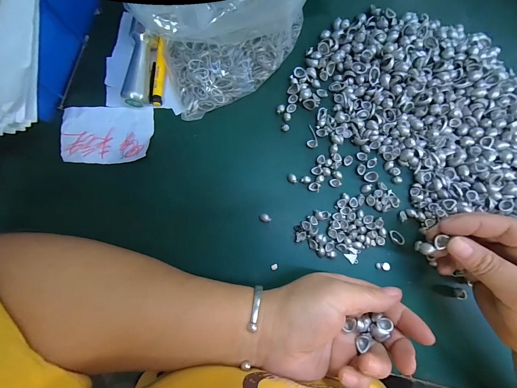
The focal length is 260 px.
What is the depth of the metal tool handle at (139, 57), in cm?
23.1
